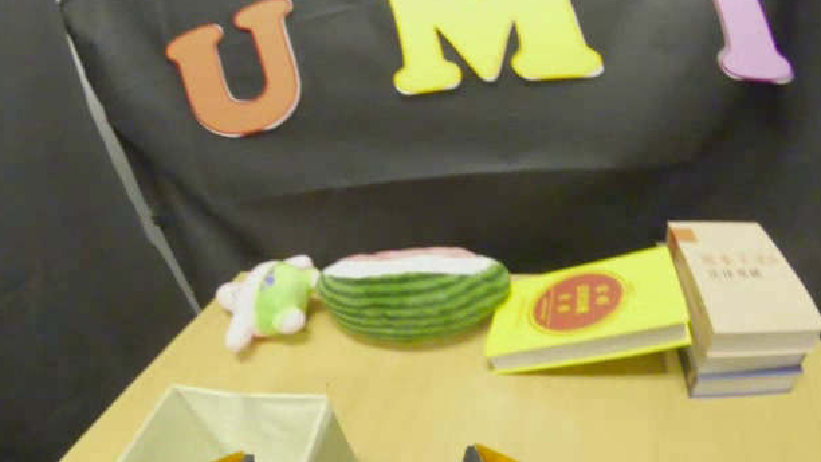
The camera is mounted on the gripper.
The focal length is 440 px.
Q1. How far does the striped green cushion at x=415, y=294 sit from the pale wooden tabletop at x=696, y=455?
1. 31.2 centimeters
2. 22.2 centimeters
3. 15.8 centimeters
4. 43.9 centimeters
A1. 4

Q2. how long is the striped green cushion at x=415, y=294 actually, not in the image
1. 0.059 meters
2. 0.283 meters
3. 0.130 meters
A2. 2

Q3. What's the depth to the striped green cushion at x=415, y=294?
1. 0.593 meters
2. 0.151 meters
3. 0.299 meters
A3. 1

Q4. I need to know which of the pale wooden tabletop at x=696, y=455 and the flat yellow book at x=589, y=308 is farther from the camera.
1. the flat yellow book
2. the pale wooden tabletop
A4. 1

